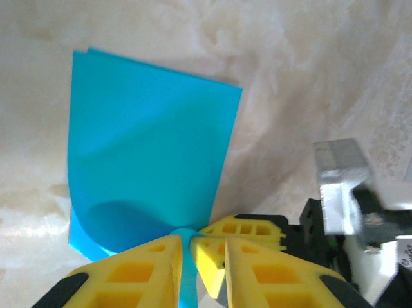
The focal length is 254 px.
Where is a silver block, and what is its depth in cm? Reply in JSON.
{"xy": [341, 186], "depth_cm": 11.6}
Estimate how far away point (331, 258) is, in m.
0.155
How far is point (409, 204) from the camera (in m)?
0.104
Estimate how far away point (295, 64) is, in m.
0.199
